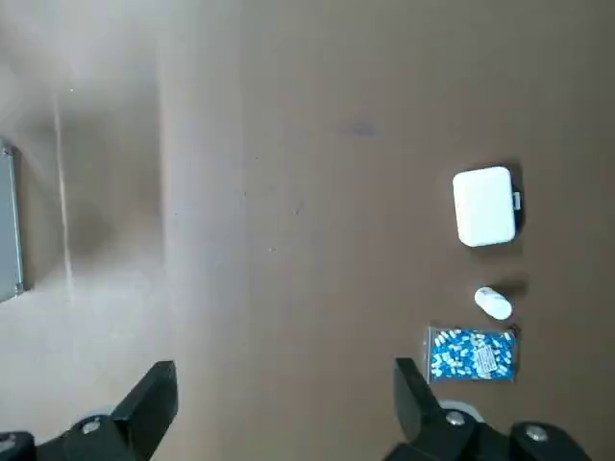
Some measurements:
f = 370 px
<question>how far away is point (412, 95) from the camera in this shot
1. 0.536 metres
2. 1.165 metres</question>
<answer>1.</answer>
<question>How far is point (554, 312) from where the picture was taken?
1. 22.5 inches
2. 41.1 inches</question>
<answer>1.</answer>
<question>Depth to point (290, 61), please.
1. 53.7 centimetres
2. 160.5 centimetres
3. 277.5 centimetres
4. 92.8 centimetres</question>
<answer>1.</answer>
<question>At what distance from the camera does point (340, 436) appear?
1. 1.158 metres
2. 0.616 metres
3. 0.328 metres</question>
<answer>2.</answer>
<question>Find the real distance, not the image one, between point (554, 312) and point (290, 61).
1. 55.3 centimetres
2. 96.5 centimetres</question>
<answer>1.</answer>
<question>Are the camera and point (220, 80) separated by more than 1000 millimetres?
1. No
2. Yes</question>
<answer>1.</answer>
